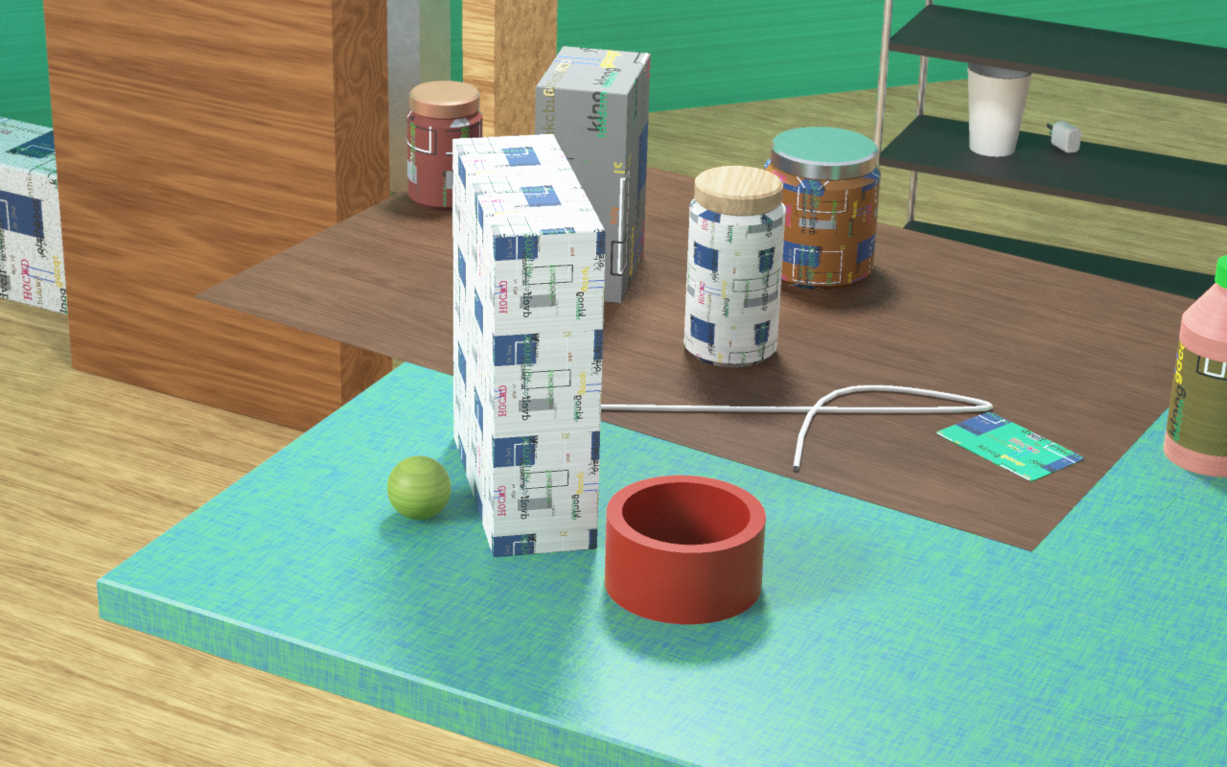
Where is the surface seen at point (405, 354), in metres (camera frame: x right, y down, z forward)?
(-0.149, -0.021, 1.716)

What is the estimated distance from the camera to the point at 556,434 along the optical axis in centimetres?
143.2

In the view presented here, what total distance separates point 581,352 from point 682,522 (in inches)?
5.16

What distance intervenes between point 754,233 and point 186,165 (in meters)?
1.816

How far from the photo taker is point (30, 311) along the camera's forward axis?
376.9 cm

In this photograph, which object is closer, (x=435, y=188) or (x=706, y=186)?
(x=706, y=186)

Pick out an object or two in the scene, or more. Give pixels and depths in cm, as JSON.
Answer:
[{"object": "ball", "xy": [419, 487], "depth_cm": 147.7}]

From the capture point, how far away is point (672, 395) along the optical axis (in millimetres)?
1667

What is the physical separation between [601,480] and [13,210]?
7.797 ft

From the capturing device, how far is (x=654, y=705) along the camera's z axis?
4.334 ft

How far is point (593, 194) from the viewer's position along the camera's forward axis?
5.809 ft

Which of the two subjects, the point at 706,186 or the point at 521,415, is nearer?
the point at 521,415

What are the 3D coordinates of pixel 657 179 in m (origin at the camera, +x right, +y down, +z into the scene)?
(0.037, -0.173, 2.039)

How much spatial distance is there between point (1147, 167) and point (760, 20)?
1.670 meters

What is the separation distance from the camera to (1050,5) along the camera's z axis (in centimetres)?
491.1

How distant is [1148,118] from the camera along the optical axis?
4725mm

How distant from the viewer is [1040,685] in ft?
4.425

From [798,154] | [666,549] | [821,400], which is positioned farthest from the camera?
[798,154]
